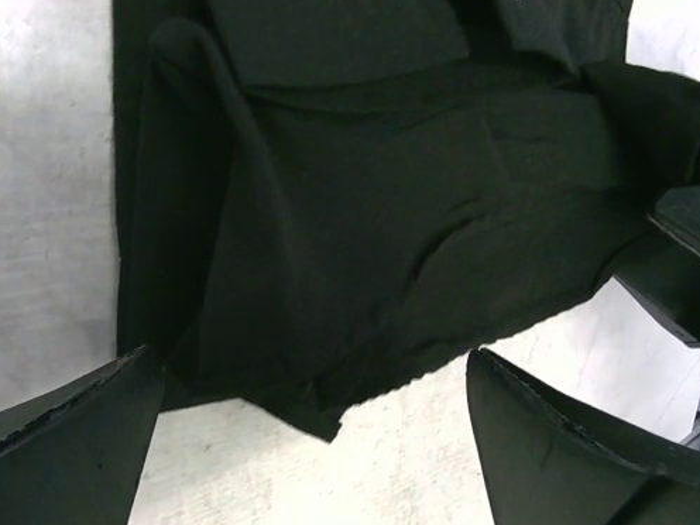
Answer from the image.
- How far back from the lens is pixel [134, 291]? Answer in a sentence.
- The range from the camera to pixel [134, 291] is 0.165 meters.
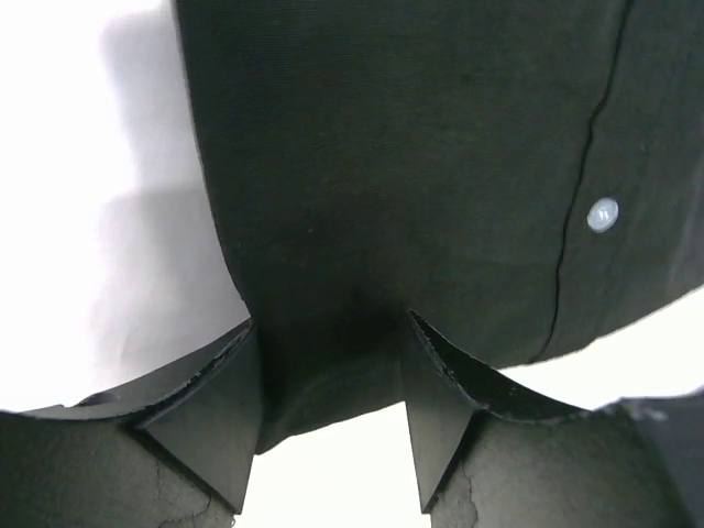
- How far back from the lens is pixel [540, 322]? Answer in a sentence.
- The range from the camera to pixel [540, 322] is 0.212 meters.
